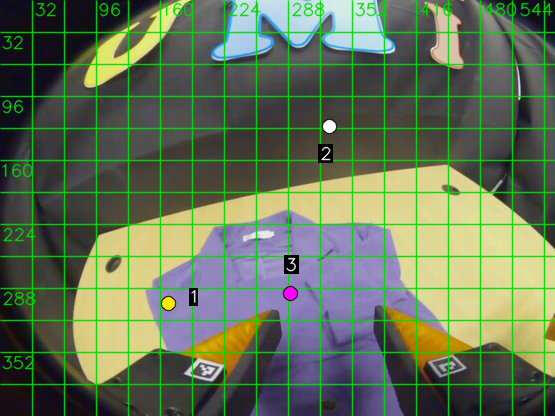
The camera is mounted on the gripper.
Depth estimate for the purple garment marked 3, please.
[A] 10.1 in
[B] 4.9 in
[A]

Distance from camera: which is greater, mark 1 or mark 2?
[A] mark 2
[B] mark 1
[A]

